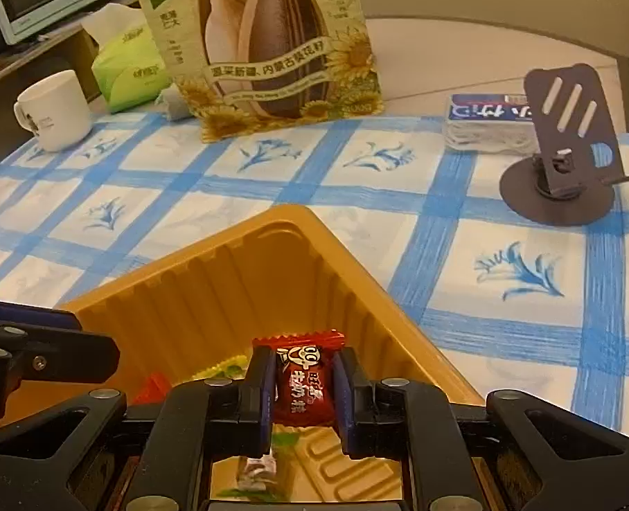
Need depth of the surface at (80, 264) from the camera. Give it in m.
=> 0.402 m
Which of the surface at (413, 56) and the surface at (478, 194) is the camera farther from?
=> The surface at (413, 56)
Seen from the camera, which is farther off, the surface at (442, 238) or the surface at (57, 11)?
=> The surface at (57, 11)
Give me the depth of the surface at (20, 292). Give it in m.
=> 0.392 m
What's the z-distance of the surface at (478, 5) from the camera? Give it in m.
=> 0.966 m
What's the length of the vector from the surface at (413, 56) to the surface at (478, 5)? Give it in m.
=> 0.525 m
